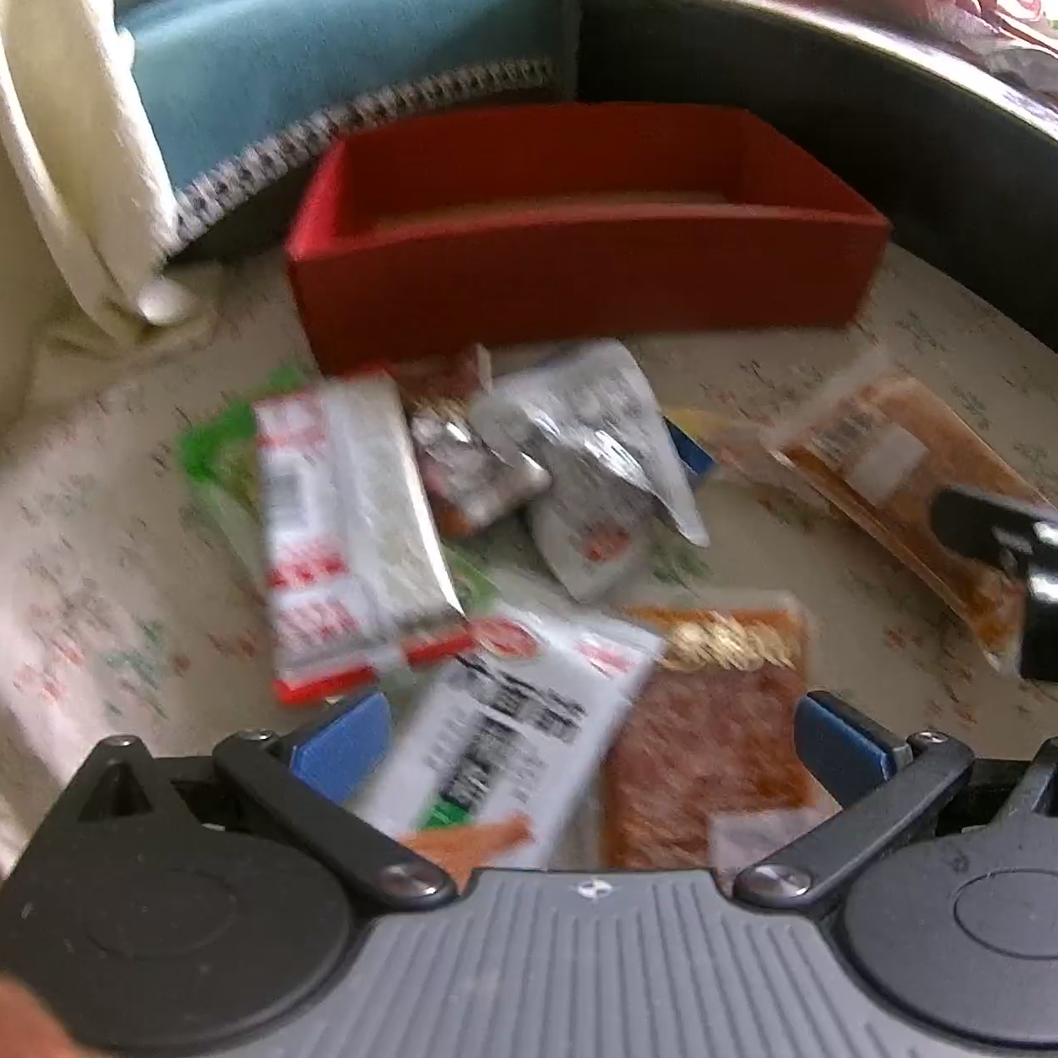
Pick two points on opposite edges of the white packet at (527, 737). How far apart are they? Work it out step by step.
True size ≈ 5.8 cm
Edge pixels: (429, 684), (593, 773)
Size in the image = √((593 - 429)² + (773 - 684)²) = 187 px
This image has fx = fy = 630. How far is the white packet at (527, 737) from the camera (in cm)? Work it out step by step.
Depth = focal length · true size / size in the image = 630 · 5.8 / 187 = 19.5 cm
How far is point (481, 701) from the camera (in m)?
0.187
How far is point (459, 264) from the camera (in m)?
0.238
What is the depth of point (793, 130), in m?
0.360
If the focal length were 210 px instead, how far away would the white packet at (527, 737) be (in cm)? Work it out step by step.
Depth = focal length · true size / size in the image = 210 · 5.8 / 187 = 6.5 cm
